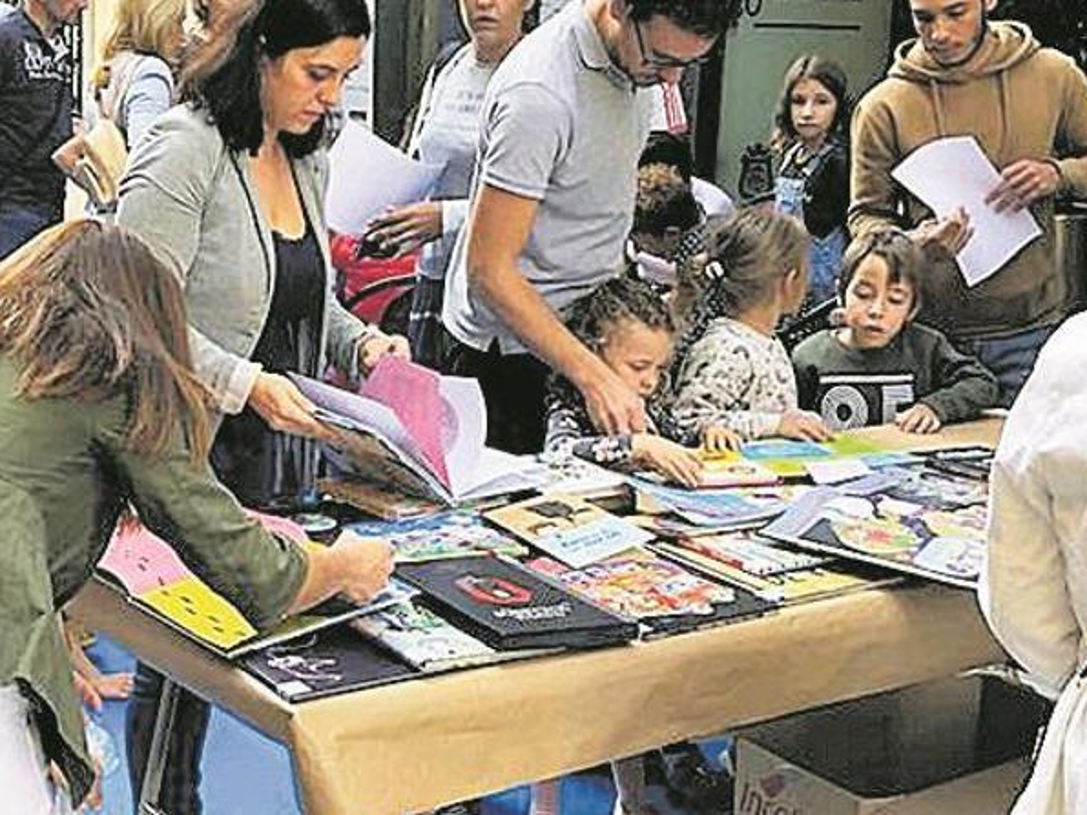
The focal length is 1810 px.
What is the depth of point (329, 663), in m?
1.681
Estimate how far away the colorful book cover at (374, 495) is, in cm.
219.7
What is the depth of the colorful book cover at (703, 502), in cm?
225.8
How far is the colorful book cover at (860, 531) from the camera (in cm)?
215.8
